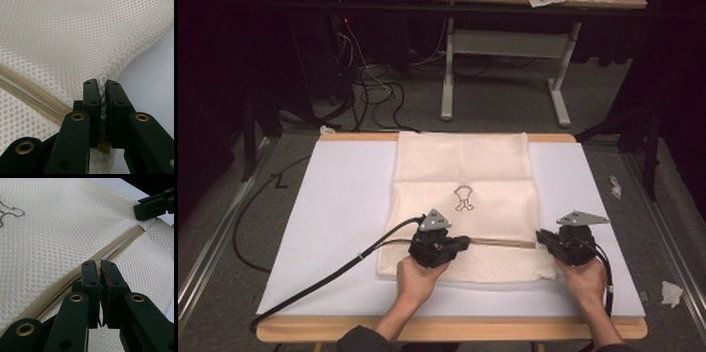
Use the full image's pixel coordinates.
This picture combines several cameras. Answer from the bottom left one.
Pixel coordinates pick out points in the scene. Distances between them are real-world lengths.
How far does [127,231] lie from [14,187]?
0.17 meters

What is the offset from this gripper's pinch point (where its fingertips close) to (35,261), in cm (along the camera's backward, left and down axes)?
(-3.0, 5.3, -1.0)

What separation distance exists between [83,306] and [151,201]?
0.23 m

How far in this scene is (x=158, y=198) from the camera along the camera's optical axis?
0.778ft

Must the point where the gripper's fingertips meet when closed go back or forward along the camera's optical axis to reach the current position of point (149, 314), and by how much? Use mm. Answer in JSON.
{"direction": "back", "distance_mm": 52}

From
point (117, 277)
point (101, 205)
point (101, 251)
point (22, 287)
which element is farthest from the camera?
point (101, 205)

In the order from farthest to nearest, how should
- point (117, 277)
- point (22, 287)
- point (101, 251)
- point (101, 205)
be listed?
point (101, 205) → point (101, 251) → point (22, 287) → point (117, 277)

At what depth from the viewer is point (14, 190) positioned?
218 millimetres

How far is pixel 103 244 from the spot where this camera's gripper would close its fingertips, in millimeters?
79

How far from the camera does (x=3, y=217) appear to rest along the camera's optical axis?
18.0 cm

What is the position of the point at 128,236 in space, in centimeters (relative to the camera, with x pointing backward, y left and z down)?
(-21.4, -5.6, -3.9)

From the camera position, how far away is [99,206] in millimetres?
259

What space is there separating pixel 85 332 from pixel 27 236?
144 millimetres

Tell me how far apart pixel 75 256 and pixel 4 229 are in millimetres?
86

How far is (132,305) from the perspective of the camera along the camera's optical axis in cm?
6.7

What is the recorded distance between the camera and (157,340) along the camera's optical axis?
50 millimetres

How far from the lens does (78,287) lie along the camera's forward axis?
0.300 ft

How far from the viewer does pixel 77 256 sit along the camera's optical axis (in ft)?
0.53

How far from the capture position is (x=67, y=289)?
0.13 meters

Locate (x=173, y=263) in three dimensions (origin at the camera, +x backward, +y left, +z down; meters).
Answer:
(-0.218, -0.118, -0.001)

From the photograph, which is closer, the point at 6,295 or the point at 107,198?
the point at 6,295

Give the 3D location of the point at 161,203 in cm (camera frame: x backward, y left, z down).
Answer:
(-23.0, -10.7, -8.9)

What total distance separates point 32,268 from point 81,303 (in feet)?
0.27

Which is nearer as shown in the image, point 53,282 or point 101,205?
point 53,282

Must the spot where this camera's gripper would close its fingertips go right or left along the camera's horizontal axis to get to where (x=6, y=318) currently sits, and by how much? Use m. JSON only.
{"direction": "left", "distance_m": 0.057}

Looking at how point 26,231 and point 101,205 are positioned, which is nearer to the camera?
point 26,231

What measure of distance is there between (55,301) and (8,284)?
4.0 centimetres
